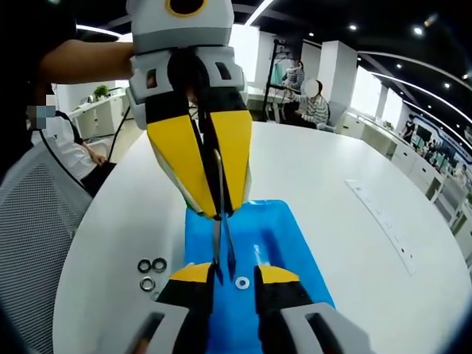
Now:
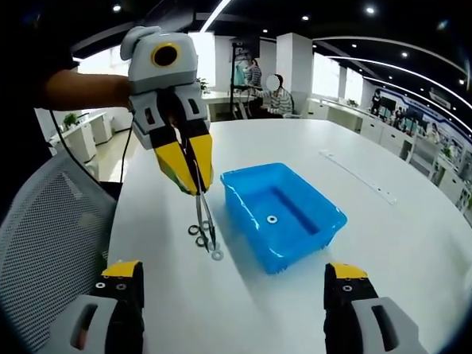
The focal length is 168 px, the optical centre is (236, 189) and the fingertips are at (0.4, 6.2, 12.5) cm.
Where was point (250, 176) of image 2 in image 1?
[246, 212]
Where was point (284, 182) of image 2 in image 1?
[280, 228]
